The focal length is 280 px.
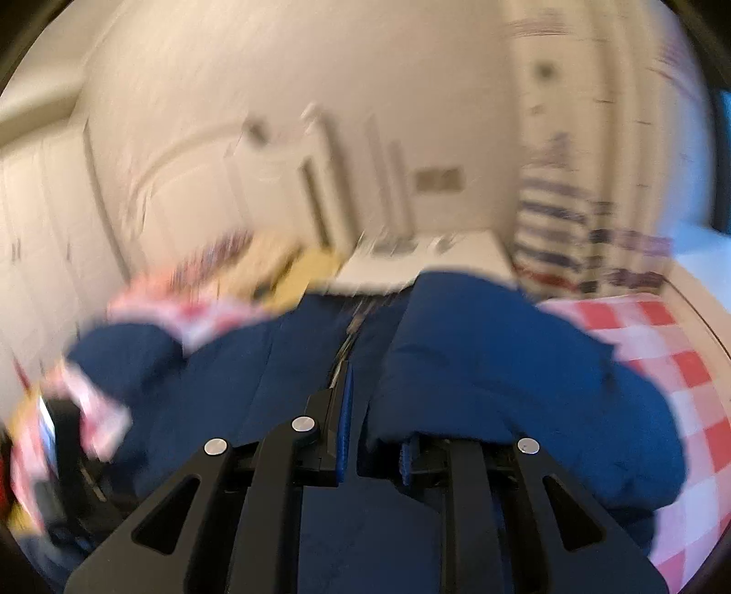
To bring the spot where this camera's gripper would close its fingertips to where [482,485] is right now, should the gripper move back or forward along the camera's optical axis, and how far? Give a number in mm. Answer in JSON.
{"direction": "back", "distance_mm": 79}

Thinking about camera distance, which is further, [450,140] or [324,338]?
[450,140]

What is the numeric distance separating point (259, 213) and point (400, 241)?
60.8 cm

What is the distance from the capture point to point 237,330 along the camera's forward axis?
1.252ft

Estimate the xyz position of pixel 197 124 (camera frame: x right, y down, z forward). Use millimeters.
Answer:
(-807, -843, 961)

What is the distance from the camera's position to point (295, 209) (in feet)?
3.46

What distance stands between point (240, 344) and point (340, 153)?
84.6 cm

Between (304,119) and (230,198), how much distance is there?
1.605ft

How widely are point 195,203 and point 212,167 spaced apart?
0.742 feet

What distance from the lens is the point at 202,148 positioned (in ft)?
3.19

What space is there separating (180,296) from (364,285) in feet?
2.19

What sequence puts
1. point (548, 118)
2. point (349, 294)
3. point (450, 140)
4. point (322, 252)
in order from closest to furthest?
point (349, 294) → point (548, 118) → point (450, 140) → point (322, 252)

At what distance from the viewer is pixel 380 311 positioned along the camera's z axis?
331 mm

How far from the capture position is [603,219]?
393 mm

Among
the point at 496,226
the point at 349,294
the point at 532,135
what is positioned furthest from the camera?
the point at 496,226

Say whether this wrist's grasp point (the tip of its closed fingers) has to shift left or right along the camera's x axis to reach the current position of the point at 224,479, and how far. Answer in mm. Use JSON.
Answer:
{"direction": "left", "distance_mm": 35}

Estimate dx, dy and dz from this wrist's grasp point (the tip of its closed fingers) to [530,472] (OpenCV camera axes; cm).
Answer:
(3.9, 0.5, -7.7)

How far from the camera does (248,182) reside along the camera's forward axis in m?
1.03

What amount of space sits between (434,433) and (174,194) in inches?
62.99

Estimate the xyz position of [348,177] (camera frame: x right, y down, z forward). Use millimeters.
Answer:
(-69, -470, 982)

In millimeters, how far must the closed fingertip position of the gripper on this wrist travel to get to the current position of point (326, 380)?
163

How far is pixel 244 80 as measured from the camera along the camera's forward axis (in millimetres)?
819

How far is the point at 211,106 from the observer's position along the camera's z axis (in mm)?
902

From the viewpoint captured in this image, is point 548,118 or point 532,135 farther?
point 532,135

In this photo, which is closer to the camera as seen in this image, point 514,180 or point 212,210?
point 514,180

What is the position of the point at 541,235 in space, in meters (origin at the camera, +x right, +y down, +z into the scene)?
(0.448, -0.175, 0.616)

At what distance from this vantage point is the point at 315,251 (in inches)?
43.07
